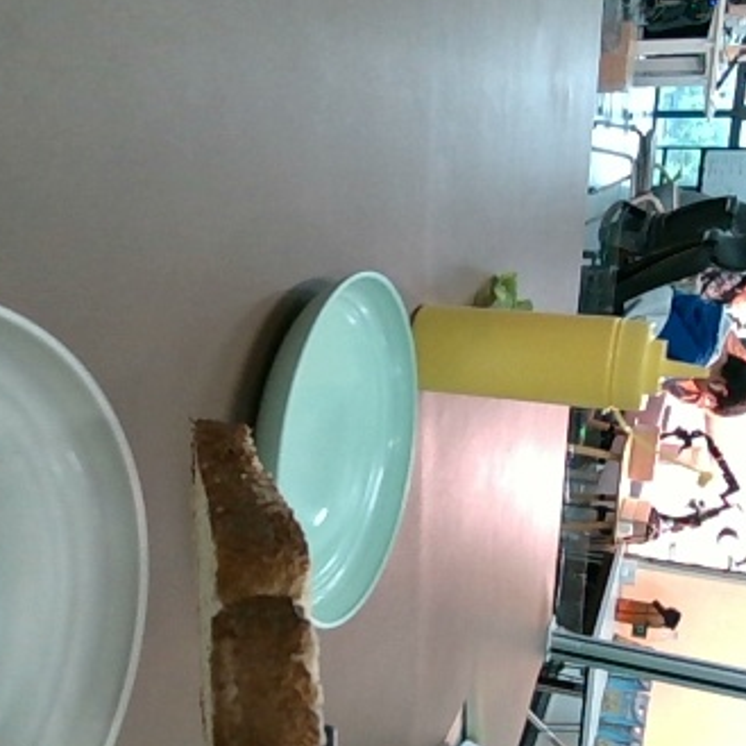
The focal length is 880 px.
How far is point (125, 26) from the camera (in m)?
0.316
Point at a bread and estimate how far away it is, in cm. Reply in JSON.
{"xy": [261, 645], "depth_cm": 13.7}
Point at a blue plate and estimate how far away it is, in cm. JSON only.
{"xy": [341, 395], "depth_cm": 53.1}
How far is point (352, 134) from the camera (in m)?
0.514
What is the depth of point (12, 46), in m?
0.269
